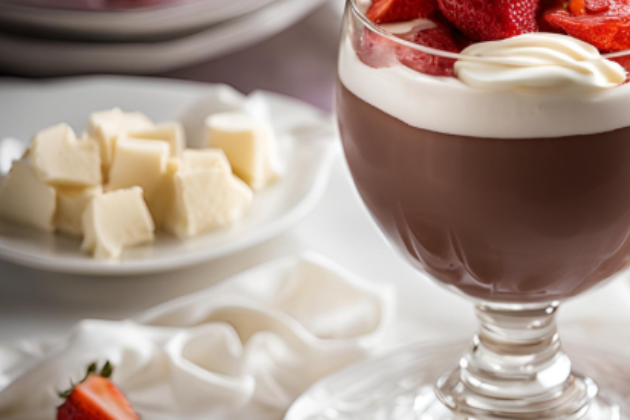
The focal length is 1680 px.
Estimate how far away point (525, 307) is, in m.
0.458
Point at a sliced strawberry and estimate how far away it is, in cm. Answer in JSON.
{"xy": [610, 22], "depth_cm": 40.0}
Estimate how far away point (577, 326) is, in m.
0.515
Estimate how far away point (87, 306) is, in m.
0.510
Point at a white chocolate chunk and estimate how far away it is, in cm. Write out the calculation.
Pixel: (207, 200)
Opposite edges: (168, 216), (250, 188)
Size in the image = sqrt((250 - 168)^2 + (216 - 188)^2) = 87 px
True size ≈ 2.7 cm
Depth = focal length * true size / size in the image = 1680 * 2.7 / 87 = 52.1 cm
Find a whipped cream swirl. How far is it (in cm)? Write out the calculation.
Pixel: (539, 66)
Opposite edges: (456, 61), (624, 69)
Size in the image = sqrt((624 - 456)^2 + (69 - 61)^2) = 168 px
True size ≈ 4.0 cm
Depth = focal length * true size / size in the image = 1680 * 4.0 / 168 = 40.0 cm
